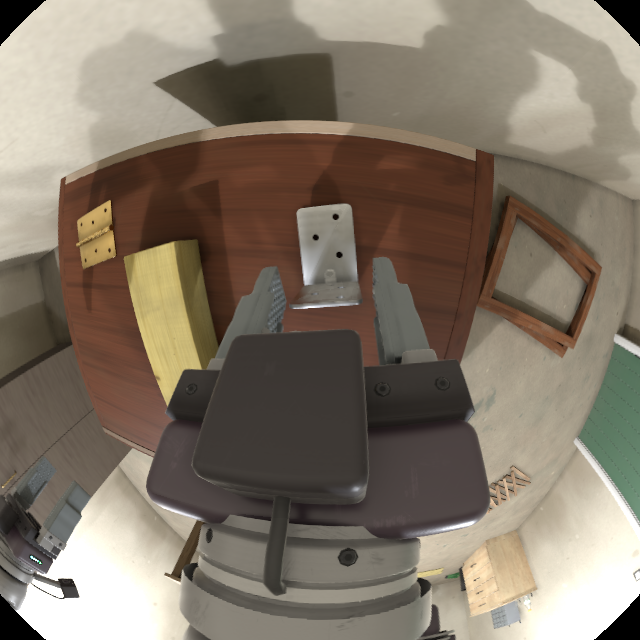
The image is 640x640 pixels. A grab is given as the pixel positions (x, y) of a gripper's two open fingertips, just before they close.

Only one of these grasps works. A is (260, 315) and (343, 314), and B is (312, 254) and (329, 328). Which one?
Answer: B

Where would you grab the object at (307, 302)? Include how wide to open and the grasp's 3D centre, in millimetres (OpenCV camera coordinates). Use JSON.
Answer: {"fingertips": [[327, 271], [331, 310]], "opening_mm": 26, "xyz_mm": [6, -18, 161]}

